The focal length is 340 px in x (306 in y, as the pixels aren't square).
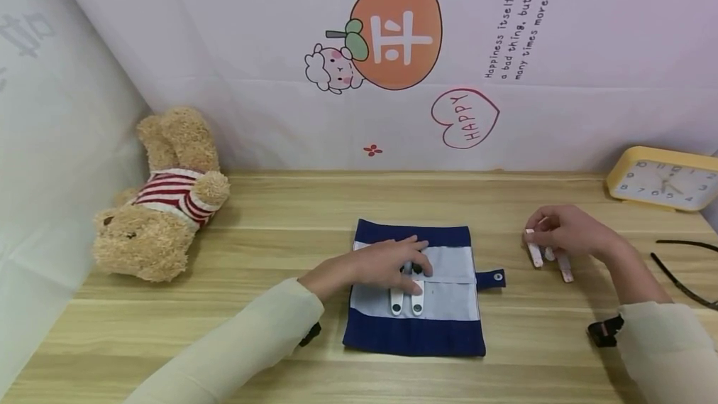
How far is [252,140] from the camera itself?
24.84 inches

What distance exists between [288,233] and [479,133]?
38.2cm

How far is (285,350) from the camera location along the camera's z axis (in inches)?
14.06

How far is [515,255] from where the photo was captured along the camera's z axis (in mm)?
516

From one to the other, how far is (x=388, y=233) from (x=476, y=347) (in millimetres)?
223

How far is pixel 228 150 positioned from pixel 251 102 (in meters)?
0.137

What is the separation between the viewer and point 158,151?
1.936ft

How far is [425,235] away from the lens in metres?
0.548

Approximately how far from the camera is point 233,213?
2.024 ft

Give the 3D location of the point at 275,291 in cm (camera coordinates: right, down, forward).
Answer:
(-8.9, 10.7, 37.2)

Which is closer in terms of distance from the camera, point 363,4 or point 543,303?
point 363,4

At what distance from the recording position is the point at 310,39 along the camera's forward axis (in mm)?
458

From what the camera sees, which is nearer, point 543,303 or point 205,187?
point 543,303

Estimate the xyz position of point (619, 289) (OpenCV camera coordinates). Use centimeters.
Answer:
(30.8, 11.4, 38.0)

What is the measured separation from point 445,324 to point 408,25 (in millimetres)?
439

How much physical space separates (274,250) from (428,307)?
0.868ft

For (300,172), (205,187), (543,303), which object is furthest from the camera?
(300,172)

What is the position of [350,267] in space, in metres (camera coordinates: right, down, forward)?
(-0.010, 0.086, 0.403)

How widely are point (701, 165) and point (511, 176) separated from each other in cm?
28.8

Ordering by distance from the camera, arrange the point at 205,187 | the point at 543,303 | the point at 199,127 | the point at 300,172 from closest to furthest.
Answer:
1. the point at 543,303
2. the point at 205,187
3. the point at 199,127
4. the point at 300,172

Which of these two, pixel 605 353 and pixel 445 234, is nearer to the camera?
pixel 605 353

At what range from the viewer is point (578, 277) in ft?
1.588

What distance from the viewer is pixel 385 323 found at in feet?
1.480
